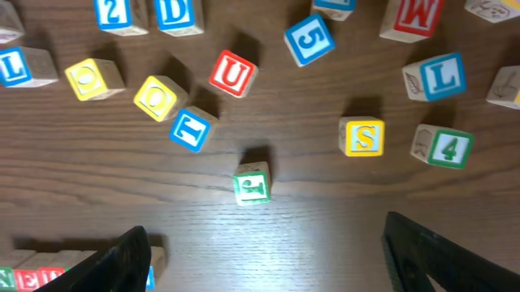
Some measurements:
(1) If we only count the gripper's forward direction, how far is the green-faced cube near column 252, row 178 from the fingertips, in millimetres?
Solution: 131 millimetres
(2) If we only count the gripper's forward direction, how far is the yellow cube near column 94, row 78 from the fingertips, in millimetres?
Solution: 159 millimetres
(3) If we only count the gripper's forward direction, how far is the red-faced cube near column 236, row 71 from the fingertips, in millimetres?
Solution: 150 millimetres
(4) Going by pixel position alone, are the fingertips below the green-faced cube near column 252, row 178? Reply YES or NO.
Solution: YES
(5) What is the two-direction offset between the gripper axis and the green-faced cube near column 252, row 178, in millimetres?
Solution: left 5 millimetres and down 54 millimetres
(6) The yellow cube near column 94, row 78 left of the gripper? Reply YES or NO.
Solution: YES
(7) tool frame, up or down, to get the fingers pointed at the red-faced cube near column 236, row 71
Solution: up
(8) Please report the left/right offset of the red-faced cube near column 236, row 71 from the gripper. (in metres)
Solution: left 0.019 metres
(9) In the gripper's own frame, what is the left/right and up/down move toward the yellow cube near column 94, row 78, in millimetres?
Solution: left 143 millimetres and up 29 millimetres
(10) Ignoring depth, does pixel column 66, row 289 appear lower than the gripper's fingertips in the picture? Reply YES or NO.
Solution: YES
